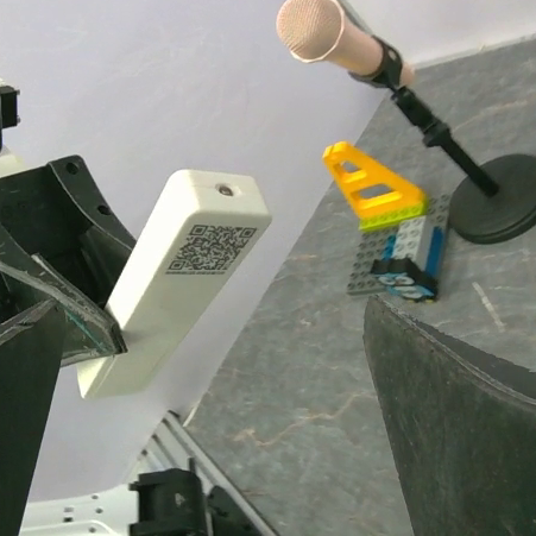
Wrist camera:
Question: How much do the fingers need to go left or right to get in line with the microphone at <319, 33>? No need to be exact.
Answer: Taken left-right from the claw, the microphone at <319, 33> is located 8 centimeters right.

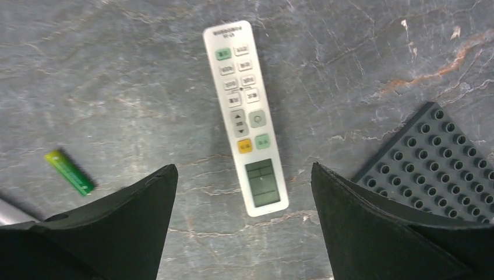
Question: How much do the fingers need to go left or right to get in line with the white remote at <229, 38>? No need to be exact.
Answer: Taken left-right from the claw, the white remote is located 1 centimeter left.

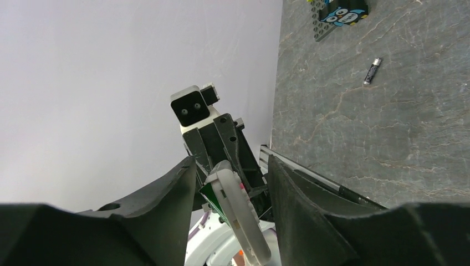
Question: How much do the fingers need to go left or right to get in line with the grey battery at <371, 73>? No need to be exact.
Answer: Taken left-right from the claw, the grey battery at <371, 73> is located 22 centimeters right.

